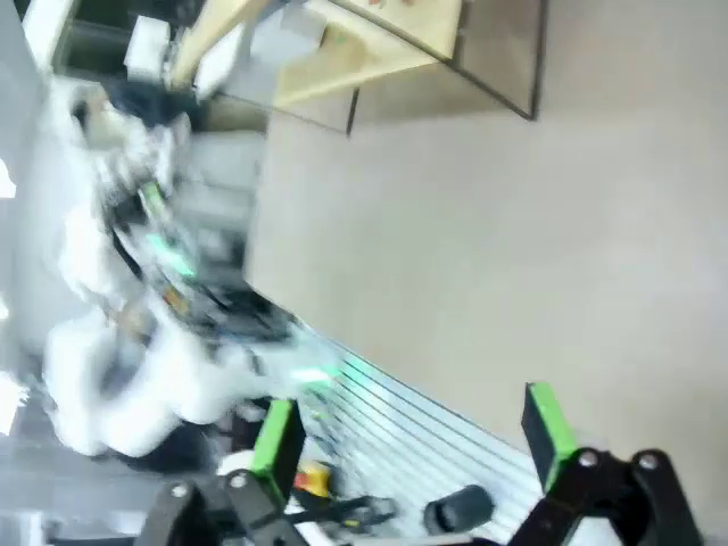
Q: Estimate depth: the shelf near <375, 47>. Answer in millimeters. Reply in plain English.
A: In this image, the depth of the shelf near <375, 47> is roughly 430 millimeters.
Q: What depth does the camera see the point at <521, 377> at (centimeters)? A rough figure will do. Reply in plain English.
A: Seen from the camera, the point at <521, 377> lies at a depth of 44 centimeters.
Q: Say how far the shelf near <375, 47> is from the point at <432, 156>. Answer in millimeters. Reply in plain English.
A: In the real scene, the shelf near <375, 47> and the point at <432, 156> are separated by 192 millimeters, point to point.
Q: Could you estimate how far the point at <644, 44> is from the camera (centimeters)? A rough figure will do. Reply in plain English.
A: The camera sees the point at <644, 44> at a depth of 31 centimeters.
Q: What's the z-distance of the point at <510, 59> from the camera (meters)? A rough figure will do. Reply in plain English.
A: The point at <510, 59> has a depth from the camera of 0.46 meters.
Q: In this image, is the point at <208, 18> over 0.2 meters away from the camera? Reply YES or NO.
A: YES
